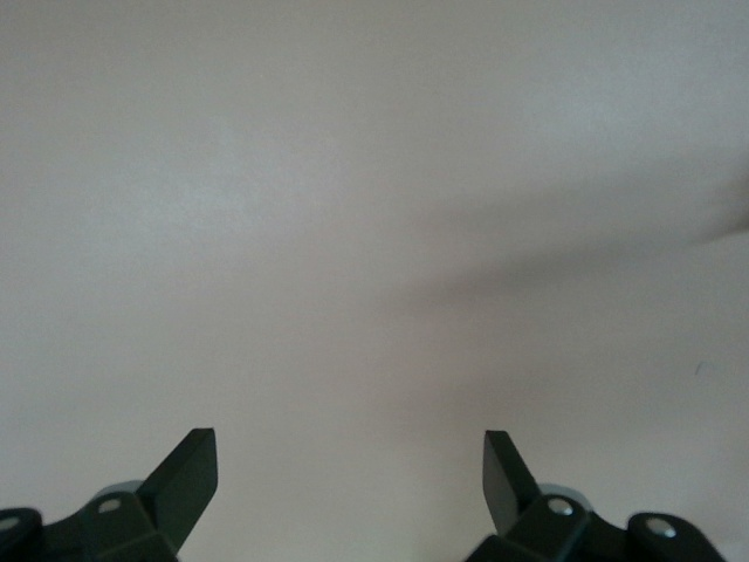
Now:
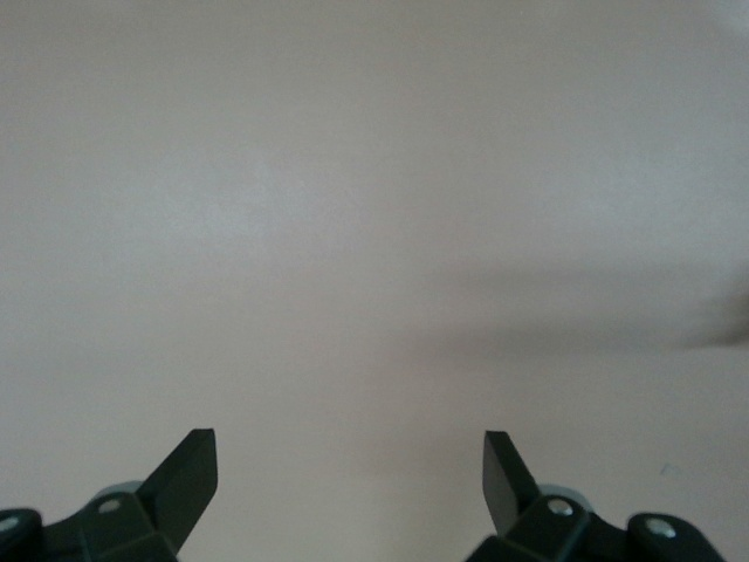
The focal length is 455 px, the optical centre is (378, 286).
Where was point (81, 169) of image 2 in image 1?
[35, 172]
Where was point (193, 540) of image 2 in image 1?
[241, 525]
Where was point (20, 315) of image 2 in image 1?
[12, 338]
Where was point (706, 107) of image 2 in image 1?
out of view
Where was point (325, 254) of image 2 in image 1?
[314, 214]
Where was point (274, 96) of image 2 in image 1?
[223, 51]
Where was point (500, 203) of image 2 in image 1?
[488, 123]
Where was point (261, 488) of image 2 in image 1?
[297, 463]
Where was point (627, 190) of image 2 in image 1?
[622, 82]
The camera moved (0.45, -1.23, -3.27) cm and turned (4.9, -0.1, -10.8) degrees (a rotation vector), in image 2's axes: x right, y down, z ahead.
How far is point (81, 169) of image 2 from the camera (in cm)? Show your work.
Match in image 1: (35, 172)
Lens distortion: small
Corrected for the turn = (35, 172) rotated by (-4.9, 0.1, 10.8) degrees = (67, 152)
Shift in y = 152 - 169 = -17 px
Pixels from centre = 152 - 286 = -134 px
Depth = (focal length × move down - pixels from centre × move ahead) / shift = (455 × (-1.23) - (-134) × (-3.27)) / (-17) = (-559.65 - 438.18) / (-17) = -997.83 / (-17) = 58.7 cm
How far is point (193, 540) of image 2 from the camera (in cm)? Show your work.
Match in image 1: (241, 525)
Lens distortion: small
Corrected for the turn = (241, 525) rotated by (-4.9, 0.1, 10.8) degrees = (187, 545)
Shift in x = 187 - 193 = -6 px, too small to triangulate
Depth by eye ≈ 64.9 cm
